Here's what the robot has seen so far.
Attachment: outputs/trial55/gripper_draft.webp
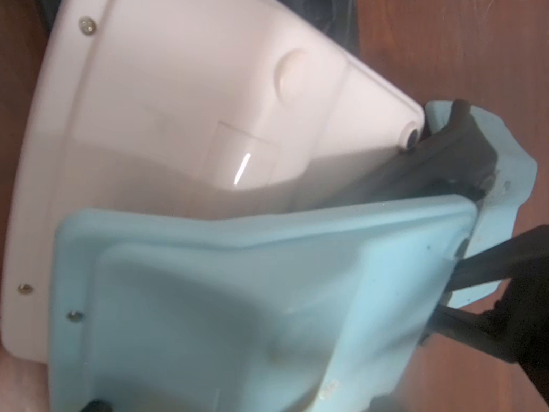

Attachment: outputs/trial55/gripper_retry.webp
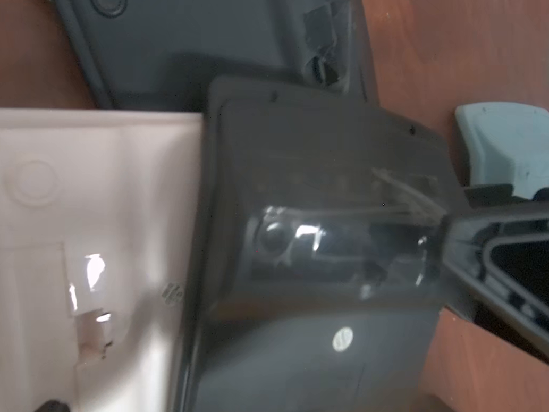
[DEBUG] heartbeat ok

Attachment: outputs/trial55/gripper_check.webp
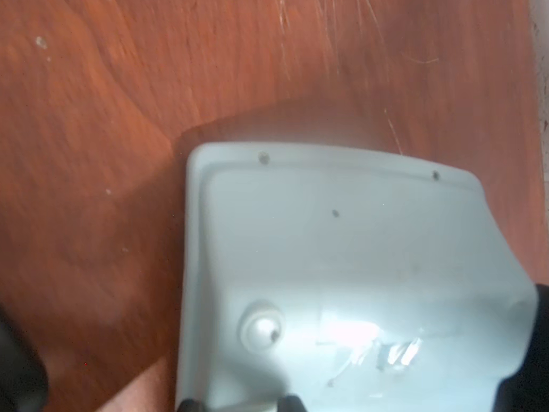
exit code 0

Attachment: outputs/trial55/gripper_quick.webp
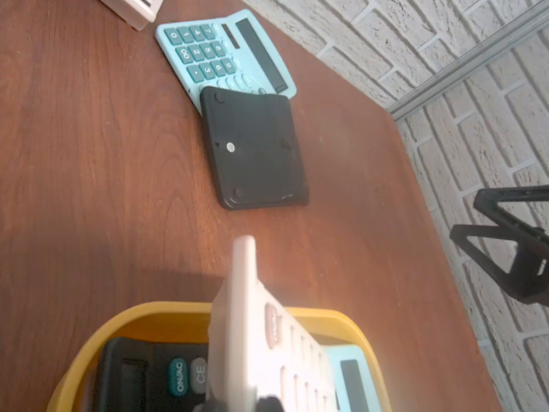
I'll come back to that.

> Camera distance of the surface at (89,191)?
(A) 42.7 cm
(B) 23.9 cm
B
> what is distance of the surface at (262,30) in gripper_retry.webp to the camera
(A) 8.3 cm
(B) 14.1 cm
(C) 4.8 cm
B
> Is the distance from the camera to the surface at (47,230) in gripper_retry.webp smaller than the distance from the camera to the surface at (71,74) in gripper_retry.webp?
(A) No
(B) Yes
B
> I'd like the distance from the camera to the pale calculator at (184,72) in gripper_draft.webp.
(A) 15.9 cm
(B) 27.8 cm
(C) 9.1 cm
C
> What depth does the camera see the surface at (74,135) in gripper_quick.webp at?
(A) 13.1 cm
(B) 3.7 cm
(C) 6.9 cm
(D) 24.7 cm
D
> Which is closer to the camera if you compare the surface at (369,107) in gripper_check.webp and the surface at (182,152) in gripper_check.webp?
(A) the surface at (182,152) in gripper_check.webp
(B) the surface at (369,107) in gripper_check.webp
A
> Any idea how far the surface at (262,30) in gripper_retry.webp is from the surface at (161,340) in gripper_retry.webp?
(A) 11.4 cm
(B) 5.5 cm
A
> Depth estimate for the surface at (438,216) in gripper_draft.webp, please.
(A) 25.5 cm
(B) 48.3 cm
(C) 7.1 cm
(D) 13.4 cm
D
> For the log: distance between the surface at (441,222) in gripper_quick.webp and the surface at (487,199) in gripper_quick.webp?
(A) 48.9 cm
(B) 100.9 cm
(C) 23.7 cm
A
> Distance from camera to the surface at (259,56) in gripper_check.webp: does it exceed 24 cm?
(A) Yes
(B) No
B
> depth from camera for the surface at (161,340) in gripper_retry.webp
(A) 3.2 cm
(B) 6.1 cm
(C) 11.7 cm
C
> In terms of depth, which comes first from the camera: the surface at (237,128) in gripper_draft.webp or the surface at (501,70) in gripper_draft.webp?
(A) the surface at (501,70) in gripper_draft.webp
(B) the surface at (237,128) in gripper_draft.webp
B
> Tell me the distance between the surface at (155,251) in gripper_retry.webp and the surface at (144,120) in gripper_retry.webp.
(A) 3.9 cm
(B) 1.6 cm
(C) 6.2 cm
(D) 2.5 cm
A
